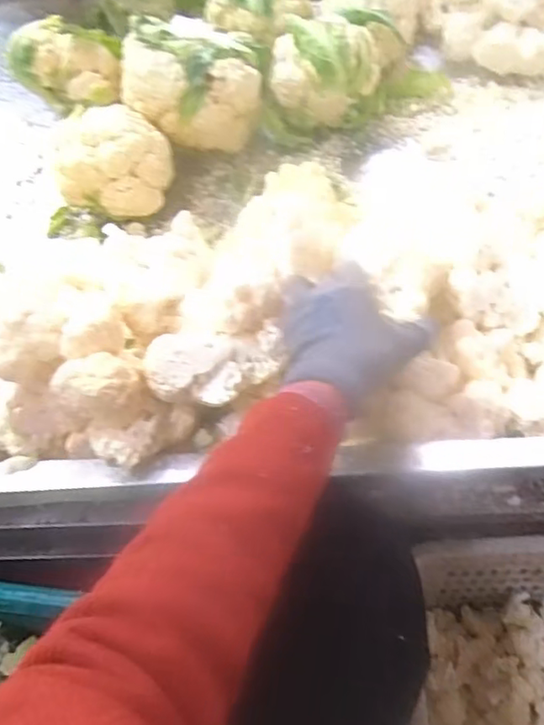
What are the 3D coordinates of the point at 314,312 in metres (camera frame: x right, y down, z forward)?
(0.033, -0.037, 0.452)

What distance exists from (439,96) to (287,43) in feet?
0.849

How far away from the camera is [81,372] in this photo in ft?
1.582

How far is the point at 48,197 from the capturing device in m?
0.868

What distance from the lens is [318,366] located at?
431 mm

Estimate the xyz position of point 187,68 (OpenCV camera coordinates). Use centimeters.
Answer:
(-10.4, -36.4, 76.2)

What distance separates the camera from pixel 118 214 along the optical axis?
0.771 meters

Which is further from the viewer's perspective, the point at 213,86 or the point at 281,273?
the point at 213,86

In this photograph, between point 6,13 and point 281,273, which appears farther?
point 6,13

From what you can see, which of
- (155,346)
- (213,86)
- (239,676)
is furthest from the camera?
(213,86)

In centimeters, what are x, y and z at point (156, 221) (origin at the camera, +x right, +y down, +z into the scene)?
(-15.2, -18.8, 81.6)

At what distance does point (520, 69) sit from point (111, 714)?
3.285 feet

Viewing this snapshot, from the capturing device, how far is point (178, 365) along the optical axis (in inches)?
20.13

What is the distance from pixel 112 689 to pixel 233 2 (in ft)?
3.078

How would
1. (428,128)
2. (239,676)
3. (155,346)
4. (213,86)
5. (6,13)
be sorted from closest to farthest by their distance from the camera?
(239,676)
(155,346)
(213,86)
(428,128)
(6,13)

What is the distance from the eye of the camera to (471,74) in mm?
956

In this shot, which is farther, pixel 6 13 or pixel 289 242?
pixel 6 13

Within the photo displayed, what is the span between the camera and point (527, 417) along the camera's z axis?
50.3cm

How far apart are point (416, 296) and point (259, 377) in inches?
6.03

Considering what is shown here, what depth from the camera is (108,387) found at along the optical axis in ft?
1.590

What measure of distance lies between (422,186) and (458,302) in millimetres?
293

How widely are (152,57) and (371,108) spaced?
1.034 feet

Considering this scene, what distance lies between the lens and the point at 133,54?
793 mm
